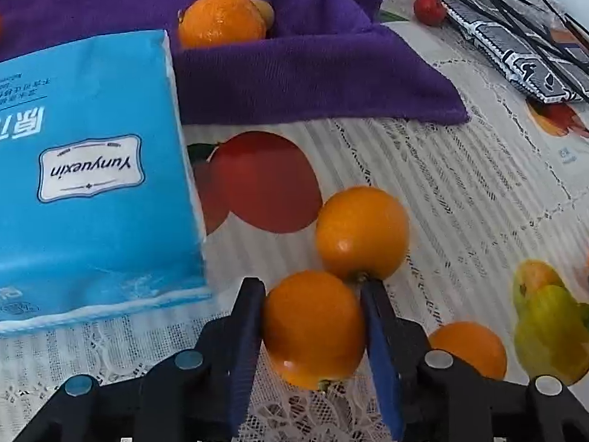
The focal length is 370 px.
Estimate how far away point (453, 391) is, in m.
0.063
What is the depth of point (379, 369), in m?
0.085
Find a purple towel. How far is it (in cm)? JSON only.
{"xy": [326, 60], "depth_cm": 15.9}
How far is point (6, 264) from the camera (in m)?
0.062
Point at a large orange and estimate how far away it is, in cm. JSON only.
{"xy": [363, 227], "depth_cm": 12.0}
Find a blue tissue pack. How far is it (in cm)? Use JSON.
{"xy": [20, 197], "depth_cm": 6.8}
